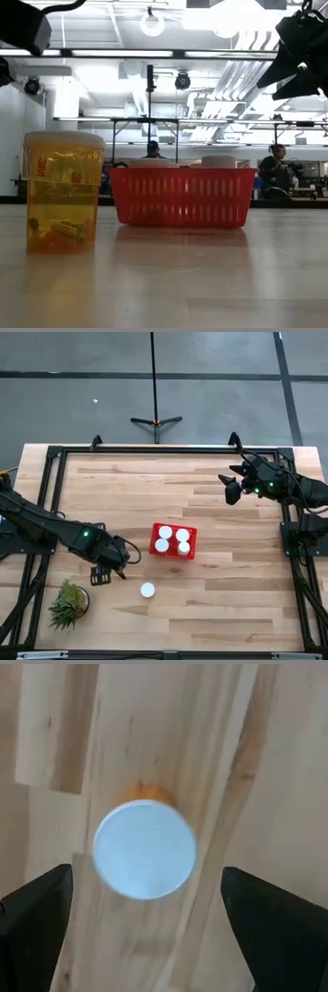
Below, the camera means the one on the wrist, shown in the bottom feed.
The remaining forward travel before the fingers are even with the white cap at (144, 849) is 23mm.
